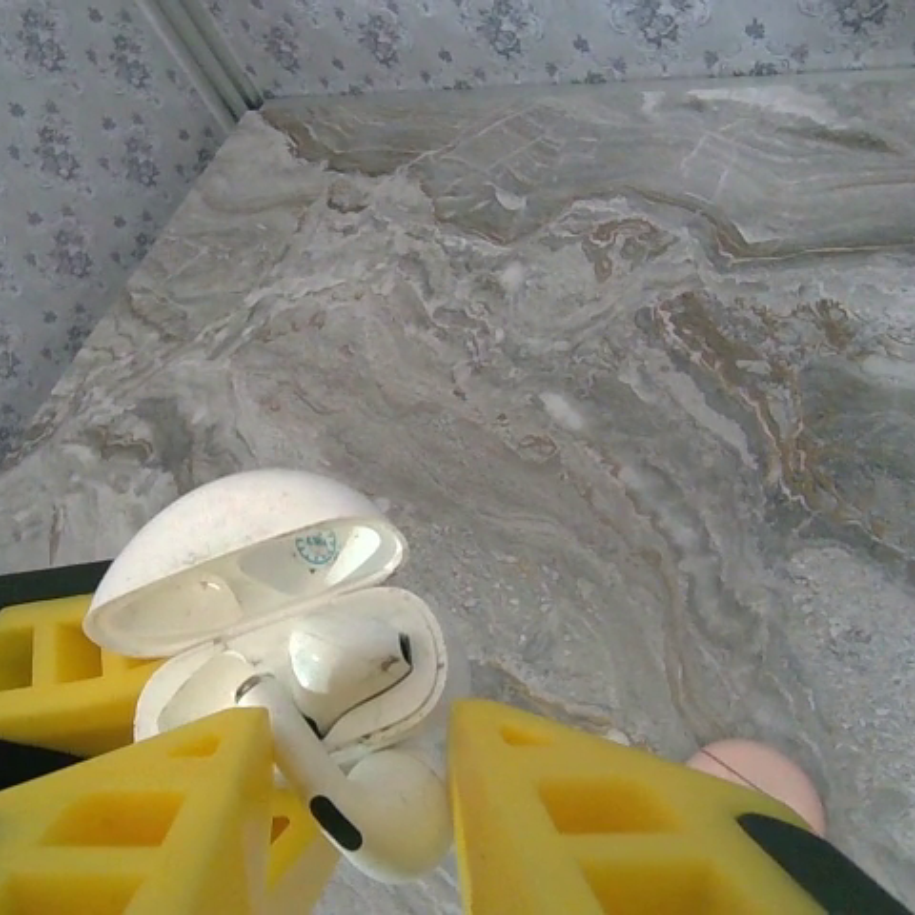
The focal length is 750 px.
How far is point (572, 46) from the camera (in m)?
0.54
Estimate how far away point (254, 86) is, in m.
0.75
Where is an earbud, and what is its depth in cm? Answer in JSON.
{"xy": [382, 811], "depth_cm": 9.3}
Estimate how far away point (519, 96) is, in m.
0.56
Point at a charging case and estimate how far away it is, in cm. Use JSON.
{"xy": [256, 551], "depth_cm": 9.8}
